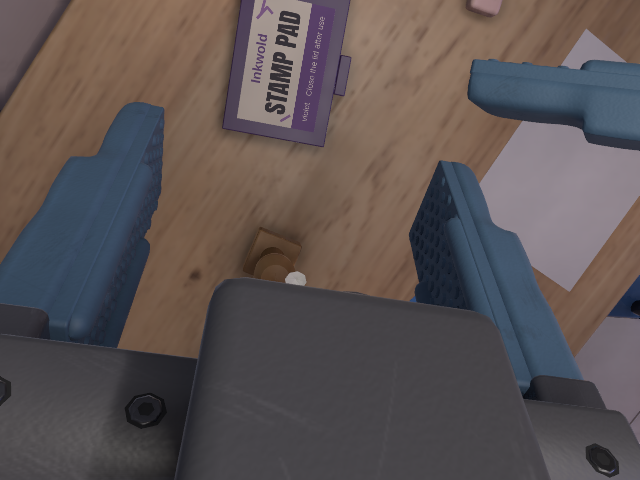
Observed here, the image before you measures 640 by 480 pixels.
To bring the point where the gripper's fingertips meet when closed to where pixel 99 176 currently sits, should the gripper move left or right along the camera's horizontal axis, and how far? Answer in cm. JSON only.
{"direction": "left", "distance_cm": 3.9}

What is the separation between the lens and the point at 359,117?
1.176 ft

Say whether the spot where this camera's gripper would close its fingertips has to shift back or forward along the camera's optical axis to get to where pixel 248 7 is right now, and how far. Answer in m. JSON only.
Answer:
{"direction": "forward", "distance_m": 0.167}

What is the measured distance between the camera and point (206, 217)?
359 mm

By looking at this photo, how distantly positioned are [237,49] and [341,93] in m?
0.068

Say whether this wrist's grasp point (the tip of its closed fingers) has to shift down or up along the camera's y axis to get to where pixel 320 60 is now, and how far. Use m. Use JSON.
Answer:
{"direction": "up", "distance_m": 0.091}

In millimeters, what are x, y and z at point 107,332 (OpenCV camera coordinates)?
(-43, 19, 113)

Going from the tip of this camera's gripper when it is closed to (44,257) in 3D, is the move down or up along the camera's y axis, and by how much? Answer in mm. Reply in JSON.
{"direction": "down", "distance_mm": 21}

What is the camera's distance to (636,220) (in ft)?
1.300

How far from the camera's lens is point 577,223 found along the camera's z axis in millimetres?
391

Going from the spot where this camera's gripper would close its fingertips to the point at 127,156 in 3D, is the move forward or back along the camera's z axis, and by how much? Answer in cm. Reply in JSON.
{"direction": "back", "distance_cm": 3.5}

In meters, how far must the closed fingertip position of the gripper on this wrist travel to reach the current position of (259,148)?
0.204

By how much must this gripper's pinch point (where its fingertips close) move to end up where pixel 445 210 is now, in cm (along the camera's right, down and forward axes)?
(3.9, 1.1, -1.4)

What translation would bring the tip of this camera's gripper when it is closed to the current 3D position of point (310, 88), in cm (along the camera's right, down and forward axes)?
(0.1, -7.5, 18.1)

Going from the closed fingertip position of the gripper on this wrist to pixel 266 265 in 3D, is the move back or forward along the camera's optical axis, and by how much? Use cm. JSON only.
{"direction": "forward", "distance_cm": 14.9}

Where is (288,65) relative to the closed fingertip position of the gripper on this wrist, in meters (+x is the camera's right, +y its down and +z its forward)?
(-0.013, -0.087, 0.176)

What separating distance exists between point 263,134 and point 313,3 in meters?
0.083

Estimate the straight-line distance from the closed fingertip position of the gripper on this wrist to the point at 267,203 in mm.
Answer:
207

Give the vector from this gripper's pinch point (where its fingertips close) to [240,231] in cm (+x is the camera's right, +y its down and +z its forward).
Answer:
(-4.6, 1.3, 20.7)

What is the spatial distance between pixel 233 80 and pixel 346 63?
0.229ft
